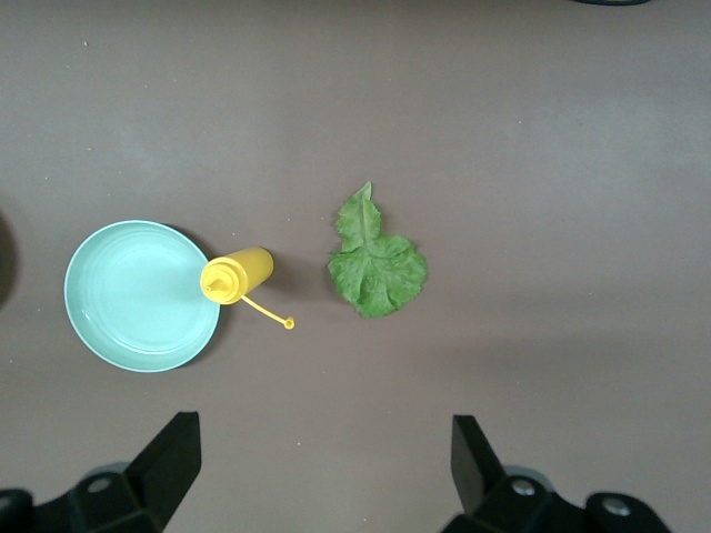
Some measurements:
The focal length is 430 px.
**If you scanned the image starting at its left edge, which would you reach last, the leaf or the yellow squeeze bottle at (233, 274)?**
The leaf.

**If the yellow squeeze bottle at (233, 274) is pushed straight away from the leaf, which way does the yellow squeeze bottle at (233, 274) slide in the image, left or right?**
Left.

